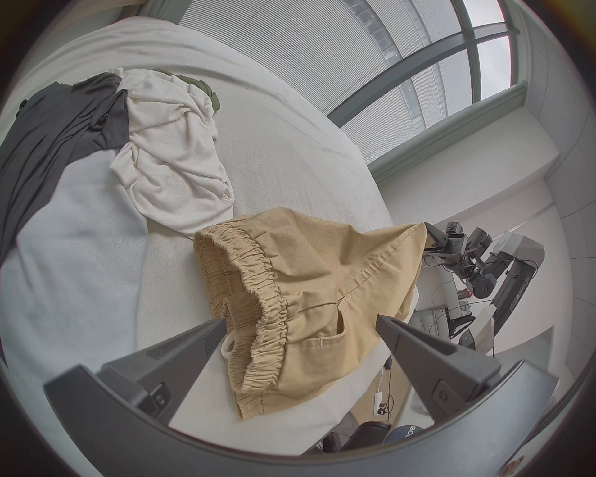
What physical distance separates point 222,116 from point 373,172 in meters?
1.833

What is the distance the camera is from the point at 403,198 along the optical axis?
1.747 meters

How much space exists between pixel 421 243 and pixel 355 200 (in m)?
0.358

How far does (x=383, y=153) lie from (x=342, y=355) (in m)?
2.020

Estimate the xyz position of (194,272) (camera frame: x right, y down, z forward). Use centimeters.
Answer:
(-10.7, 3.5, 14.8)

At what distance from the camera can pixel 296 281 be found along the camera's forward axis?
0.445 feet

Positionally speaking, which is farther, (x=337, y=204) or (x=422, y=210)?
(x=422, y=210)

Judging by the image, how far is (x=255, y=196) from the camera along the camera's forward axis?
248mm

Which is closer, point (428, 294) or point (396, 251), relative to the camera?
point (396, 251)

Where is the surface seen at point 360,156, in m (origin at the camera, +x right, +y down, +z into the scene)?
(0.549, -0.722, 1.251)

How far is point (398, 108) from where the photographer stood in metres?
1.046

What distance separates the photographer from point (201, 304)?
141mm

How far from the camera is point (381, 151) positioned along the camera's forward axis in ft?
5.004

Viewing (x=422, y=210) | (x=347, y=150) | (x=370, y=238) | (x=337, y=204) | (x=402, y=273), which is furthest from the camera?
(x=422, y=210)

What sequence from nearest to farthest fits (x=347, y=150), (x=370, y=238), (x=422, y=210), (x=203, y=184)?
(x=203, y=184) → (x=370, y=238) → (x=347, y=150) → (x=422, y=210)

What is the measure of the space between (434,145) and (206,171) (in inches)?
87.63

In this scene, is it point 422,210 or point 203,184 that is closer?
point 203,184

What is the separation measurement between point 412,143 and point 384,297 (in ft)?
6.172

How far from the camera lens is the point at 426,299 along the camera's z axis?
1988 mm

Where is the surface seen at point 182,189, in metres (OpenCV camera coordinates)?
(-0.129, -0.056, 0.153)

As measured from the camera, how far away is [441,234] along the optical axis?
0.881 ft

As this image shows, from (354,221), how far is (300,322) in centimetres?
43.2

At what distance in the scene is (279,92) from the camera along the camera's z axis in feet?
1.785
